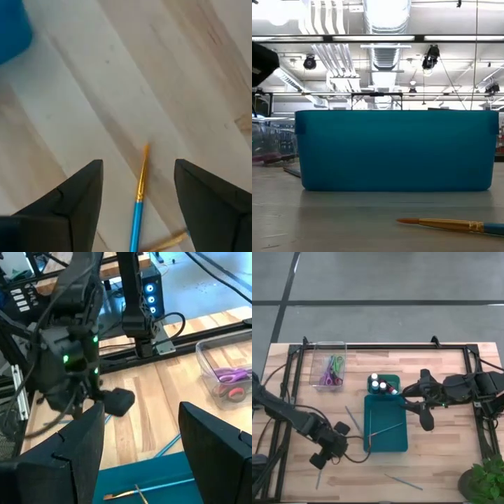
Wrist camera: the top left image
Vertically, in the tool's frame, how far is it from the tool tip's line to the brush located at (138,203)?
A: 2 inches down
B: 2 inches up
A: 2 inches down
